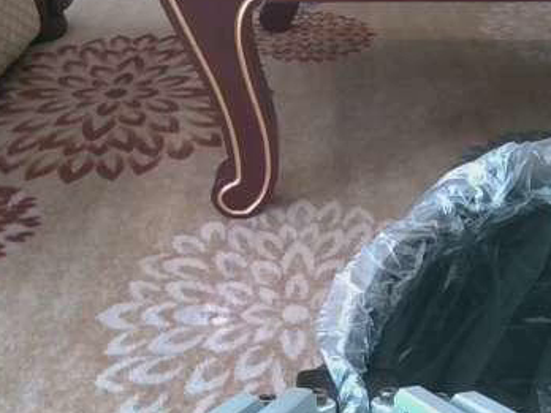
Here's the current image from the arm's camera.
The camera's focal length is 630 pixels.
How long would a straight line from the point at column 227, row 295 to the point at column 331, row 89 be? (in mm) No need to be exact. I'd say 571 millimeters.
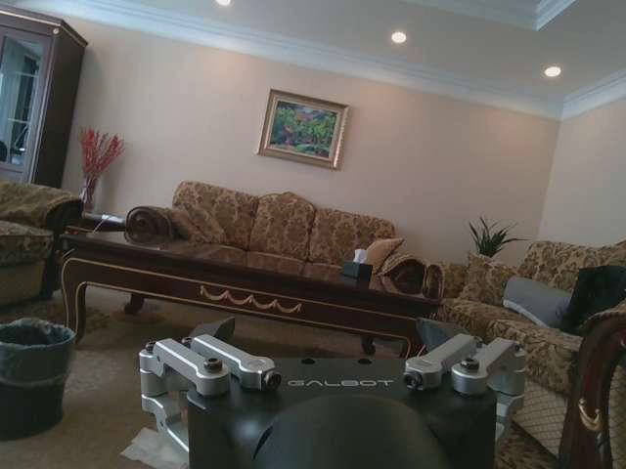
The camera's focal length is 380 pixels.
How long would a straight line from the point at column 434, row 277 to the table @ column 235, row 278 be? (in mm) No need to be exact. I'd say 1676 millimeters.
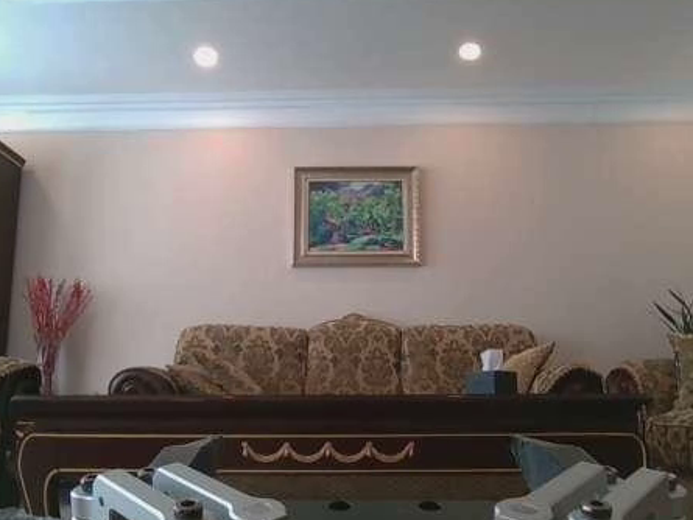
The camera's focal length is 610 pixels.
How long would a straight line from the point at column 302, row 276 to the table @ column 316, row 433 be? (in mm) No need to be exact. I'd say 2270 millimeters.
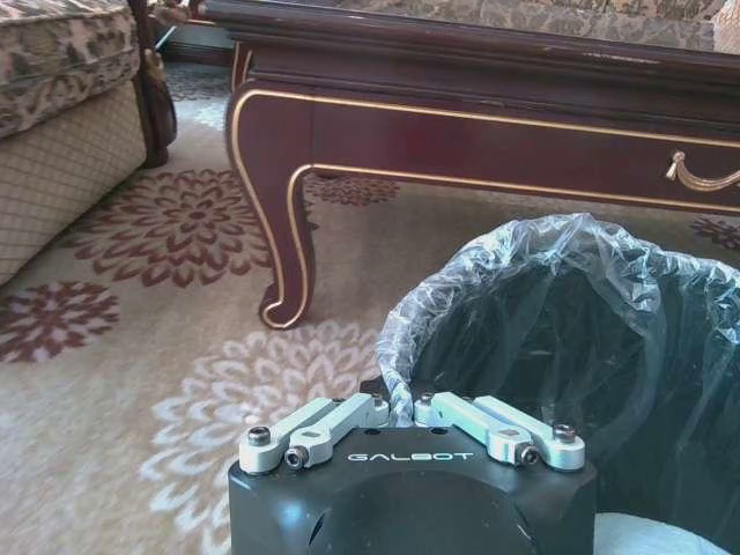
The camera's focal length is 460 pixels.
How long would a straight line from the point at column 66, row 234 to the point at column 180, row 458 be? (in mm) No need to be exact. I'd say 671 millimeters.
